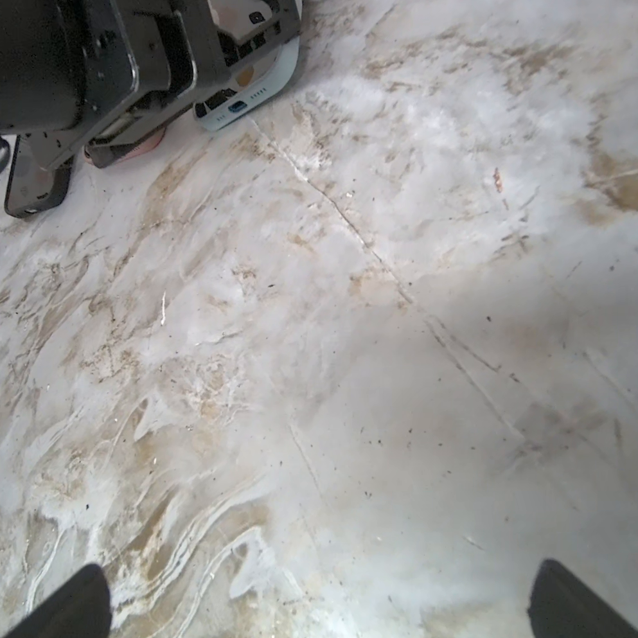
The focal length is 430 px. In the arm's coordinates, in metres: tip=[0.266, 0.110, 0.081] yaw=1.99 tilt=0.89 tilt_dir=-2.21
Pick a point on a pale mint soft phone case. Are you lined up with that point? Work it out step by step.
Pale mint soft phone case: pixel (286, 70)
Going straight down, the gripper lands at: (417, 542)
Offset right in the picture: about -0.050 m
Offset up in the picture: about 0.203 m
Picture right, in the arm's axes = (cos(yaw), sin(yaw)) = (cos(1.99), sin(1.99)) = (-0.407, 0.913)
Picture up, in the arm's axes = (-sin(yaw), cos(yaw)) = (-0.913, -0.407)
Move = offset right * picture right + offset up * picture up = -0.050 * (-0.407, 0.913) + 0.203 * (-0.913, -0.407) = (-0.165, -0.128) m
Goal = tip + move = (0.266, 0.110) + (-0.165, -0.128) = (0.101, -0.018) m
Length of the move = sqrt((-0.165)^2 + (-0.128)^2) = 0.209 m
Lined up (within 0.02 m)? 0.209 >= 0.02, so no
